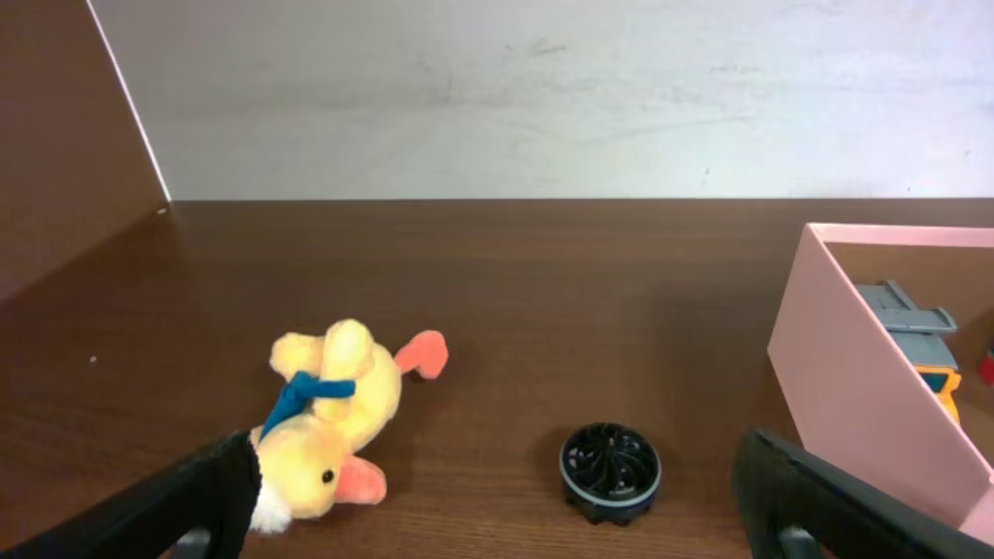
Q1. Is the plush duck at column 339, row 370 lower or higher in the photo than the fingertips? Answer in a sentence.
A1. In the photo, the plush duck at column 339, row 370 appears higher than the fingertips.

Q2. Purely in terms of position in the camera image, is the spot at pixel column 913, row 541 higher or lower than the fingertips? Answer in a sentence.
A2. The spot at pixel column 913, row 541 is lower in the camera image.

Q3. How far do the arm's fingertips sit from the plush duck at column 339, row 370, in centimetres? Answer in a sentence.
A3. From the fingertips, the distance to the plush duck comes to 19.6 centimetres.

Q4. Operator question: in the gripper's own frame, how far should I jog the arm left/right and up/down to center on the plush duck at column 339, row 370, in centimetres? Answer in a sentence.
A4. To line the gripper up with the plush duck at column 339, row 370 in its own frame, it should move 8.6 centimetres left and 9.0 centimetres down.

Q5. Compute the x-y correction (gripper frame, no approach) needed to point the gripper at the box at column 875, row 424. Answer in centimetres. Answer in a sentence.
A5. The sideways and vertical offset from the gripper's axis to the box at column 875, row 424 is 16.6 centimetres right and 8.2 centimetres down.

